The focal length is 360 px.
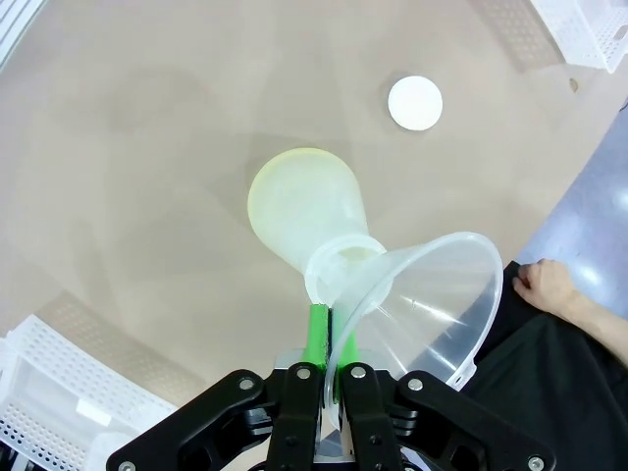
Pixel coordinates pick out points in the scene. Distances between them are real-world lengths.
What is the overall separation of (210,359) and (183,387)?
57 millimetres

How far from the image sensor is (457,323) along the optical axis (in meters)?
0.158

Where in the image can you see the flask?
(315, 220)

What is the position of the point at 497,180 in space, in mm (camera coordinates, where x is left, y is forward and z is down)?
(-207, 362, -70)

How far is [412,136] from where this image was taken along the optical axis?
12.97 inches

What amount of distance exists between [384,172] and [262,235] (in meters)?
0.132

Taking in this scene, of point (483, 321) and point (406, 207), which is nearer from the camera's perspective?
point (483, 321)

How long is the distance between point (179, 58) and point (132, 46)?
0.156 ft

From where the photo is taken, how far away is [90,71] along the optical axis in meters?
0.253

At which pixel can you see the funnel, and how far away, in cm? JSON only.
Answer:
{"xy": [432, 294], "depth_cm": 15.9}

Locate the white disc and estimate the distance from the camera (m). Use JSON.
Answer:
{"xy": [415, 101], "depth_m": 0.314}

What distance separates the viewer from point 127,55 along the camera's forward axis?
0.257 metres

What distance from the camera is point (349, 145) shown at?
322 millimetres

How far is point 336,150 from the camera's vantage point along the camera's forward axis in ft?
1.056

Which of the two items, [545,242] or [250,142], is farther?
[545,242]

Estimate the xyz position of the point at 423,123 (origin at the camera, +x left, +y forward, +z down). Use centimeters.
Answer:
(-10.5, 32.3, -11.6)

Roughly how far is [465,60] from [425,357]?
0.302 metres

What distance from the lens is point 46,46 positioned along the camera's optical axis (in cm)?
23.2

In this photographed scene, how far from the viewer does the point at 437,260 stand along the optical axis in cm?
14.8

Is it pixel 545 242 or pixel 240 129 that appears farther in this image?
pixel 545 242
